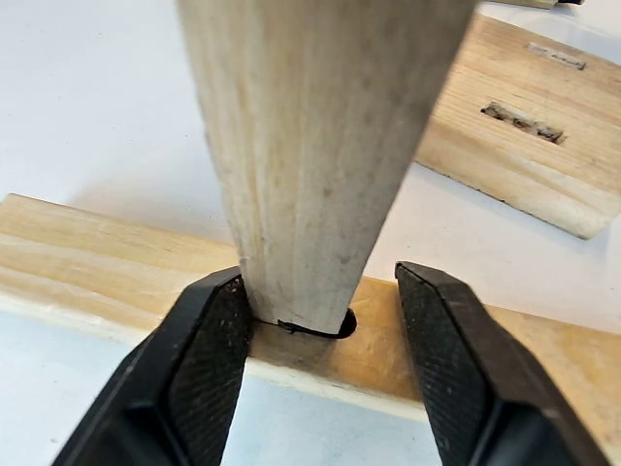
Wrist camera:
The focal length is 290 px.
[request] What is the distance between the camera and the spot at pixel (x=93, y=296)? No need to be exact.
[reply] 9cm
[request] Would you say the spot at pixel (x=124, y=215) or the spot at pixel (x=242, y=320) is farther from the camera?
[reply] the spot at pixel (x=124, y=215)
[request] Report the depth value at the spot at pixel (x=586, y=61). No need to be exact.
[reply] 18cm
